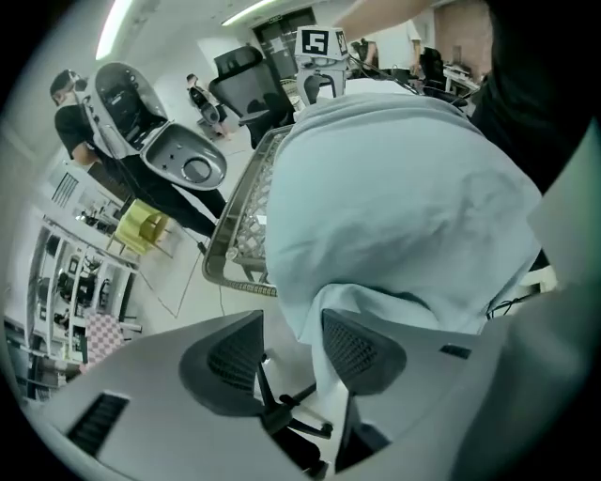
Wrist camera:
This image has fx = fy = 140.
**Question:** Is the spot at pixel (201, 228) more than 540mm from where the picture was taken?
[A] No
[B] Yes
**Answer:** B

**Question:** How much distance separates the camera from the spot at pixel (226, 257)?
[A] 293mm
[B] 536mm
[C] 982mm
[D] 160mm
**Answer:** A

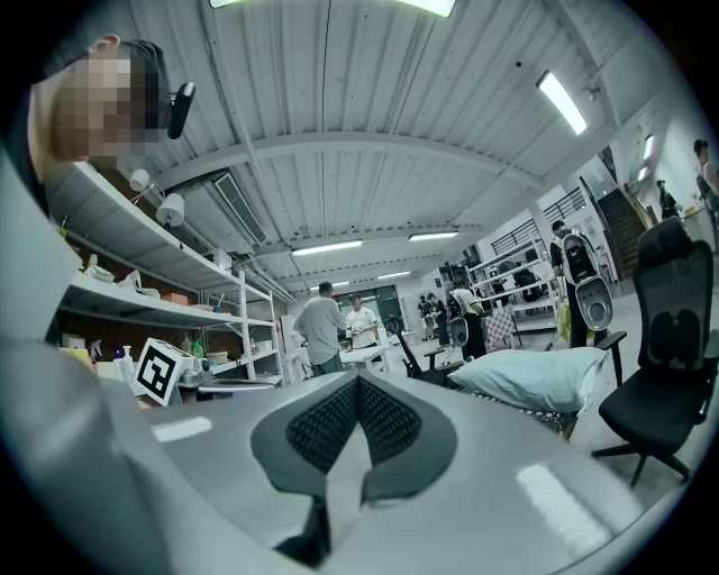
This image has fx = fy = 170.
**Question:** Is the spot at pixel (328, 157) more than 3500mm from where the picture was taken?
[A] Yes
[B] No
**Answer:** B

**Question:** How much distance separates the camera from the spot at pixel (469, 174)?
[A] 1409mm
[B] 2065mm
**Answer:** B

